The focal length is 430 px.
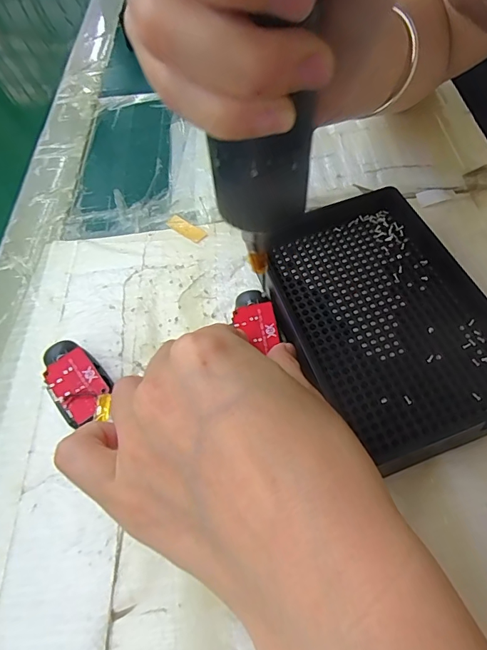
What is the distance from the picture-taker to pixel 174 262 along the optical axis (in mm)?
269

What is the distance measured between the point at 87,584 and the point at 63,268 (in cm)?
17.7

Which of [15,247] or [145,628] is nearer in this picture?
[145,628]

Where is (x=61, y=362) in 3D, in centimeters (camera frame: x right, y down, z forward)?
(-8.6, 1.7, 21.7)

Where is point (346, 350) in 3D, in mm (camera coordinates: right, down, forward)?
(51, 11, 204)

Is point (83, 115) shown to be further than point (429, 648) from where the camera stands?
Yes

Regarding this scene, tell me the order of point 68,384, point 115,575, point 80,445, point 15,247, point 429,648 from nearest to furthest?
1. point 429,648
2. point 80,445
3. point 115,575
4. point 68,384
5. point 15,247

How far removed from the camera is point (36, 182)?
0.331 meters

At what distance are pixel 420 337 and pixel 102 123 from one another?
1.046 ft

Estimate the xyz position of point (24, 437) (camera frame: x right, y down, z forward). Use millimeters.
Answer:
(-104, 53, 220)

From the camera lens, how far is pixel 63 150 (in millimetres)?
349

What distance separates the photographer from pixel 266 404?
0.123 metres

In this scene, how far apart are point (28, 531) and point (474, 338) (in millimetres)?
217

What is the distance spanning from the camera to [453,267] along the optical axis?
220 millimetres

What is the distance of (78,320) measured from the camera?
0.256m

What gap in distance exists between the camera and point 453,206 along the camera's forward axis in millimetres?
262

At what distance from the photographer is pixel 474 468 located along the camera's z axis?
0.602ft

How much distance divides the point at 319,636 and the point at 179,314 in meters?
0.177

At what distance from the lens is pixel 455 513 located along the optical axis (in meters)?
0.177

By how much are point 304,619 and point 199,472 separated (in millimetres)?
43

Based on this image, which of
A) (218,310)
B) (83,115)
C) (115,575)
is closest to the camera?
(115,575)

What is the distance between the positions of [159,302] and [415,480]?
16.2 centimetres

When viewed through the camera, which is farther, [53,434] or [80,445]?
[53,434]
